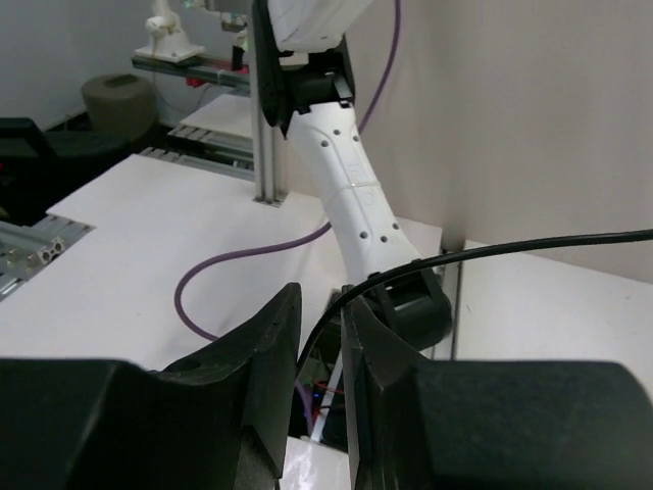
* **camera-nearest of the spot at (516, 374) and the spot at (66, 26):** The spot at (516, 374)
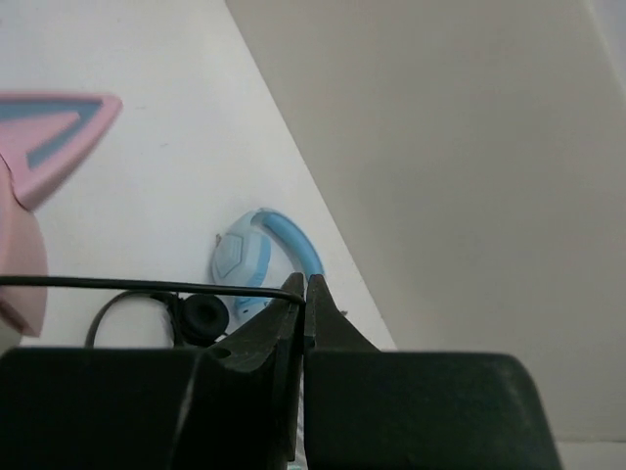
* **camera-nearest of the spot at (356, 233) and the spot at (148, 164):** The spot at (148, 164)
